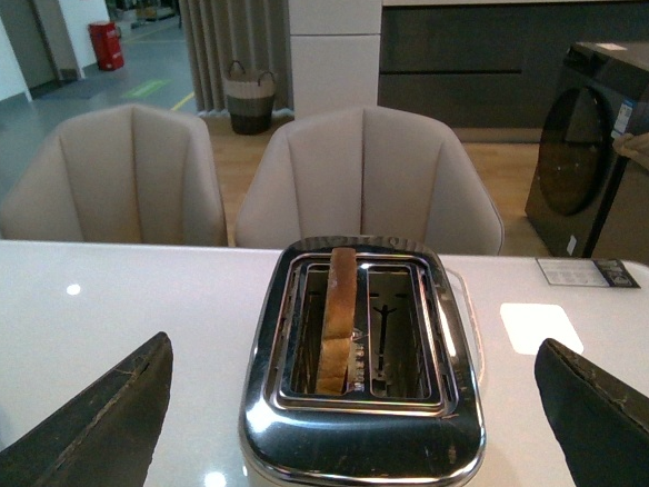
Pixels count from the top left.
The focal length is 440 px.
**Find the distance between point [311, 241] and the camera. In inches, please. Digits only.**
16.9

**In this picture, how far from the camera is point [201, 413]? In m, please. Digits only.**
0.490

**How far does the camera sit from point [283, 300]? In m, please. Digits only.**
0.359

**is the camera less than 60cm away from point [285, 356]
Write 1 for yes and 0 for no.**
1

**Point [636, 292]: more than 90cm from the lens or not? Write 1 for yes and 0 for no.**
0

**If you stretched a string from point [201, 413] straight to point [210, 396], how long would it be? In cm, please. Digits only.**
2.3

